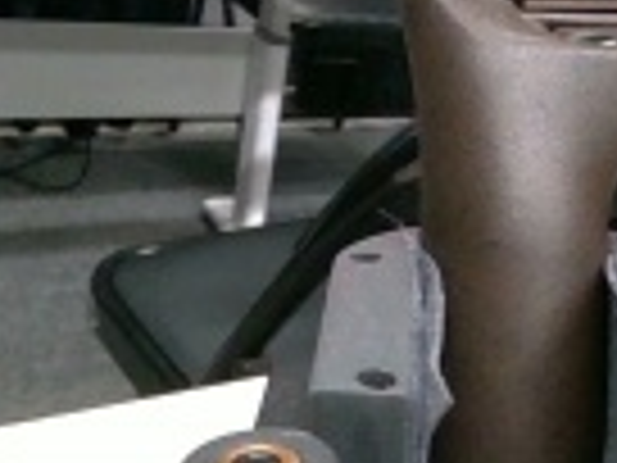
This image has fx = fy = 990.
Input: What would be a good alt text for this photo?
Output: Grey part and smooth brown shape in front of a dark surface and a grey floor.
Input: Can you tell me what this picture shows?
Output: It is a blurry close-up of a grey block-like part with two dark round spots beside a large brown, rounded form, with a dark flat surface, a pale metal leg and a grey floor behind them.
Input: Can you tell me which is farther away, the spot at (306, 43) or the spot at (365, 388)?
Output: The spot at (306, 43).
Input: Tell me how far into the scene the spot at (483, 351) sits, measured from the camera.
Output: 9.8 cm.
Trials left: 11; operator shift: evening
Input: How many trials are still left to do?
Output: There are 11 trials left.
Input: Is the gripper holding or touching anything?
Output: Nothing that I can clearly make out
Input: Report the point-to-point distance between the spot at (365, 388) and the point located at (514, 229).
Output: 2.8 cm.
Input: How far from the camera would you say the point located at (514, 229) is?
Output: 9.7 cm.
